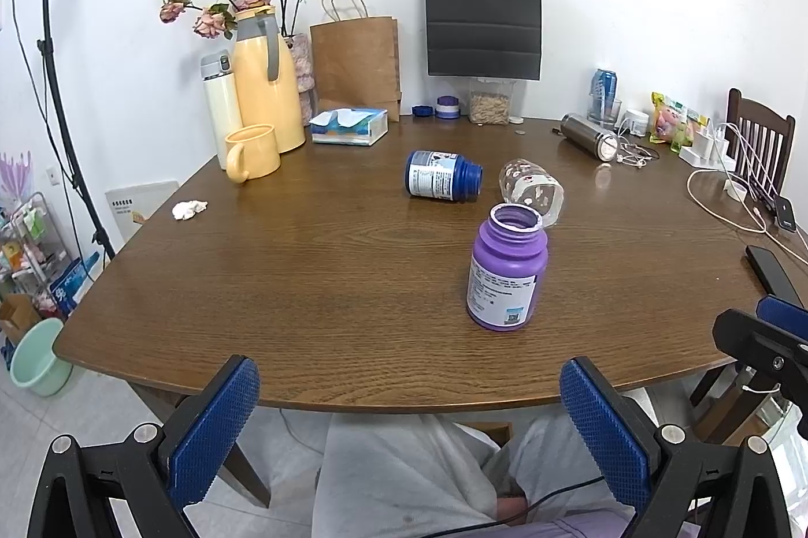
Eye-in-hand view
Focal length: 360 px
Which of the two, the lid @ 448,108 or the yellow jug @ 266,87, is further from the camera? lid
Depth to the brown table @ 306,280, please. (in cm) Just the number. 35.8
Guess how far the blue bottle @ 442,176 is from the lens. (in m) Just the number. 0.448
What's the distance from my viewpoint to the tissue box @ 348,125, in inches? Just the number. 24.7
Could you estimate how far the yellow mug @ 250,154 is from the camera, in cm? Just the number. 54.8
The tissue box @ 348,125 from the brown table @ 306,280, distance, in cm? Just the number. 38.1
